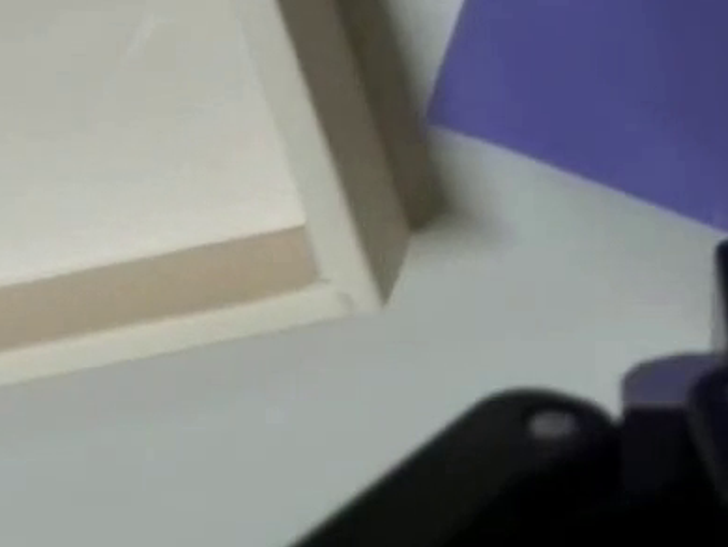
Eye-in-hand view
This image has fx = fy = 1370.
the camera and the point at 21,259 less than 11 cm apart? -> Nope.
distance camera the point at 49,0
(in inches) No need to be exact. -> 9 in.
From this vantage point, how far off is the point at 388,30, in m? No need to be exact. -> 0.21 m.
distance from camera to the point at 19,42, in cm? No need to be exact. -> 23 cm.
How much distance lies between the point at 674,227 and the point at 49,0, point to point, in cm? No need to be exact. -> 10 cm.
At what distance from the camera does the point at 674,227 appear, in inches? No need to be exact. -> 9 in.
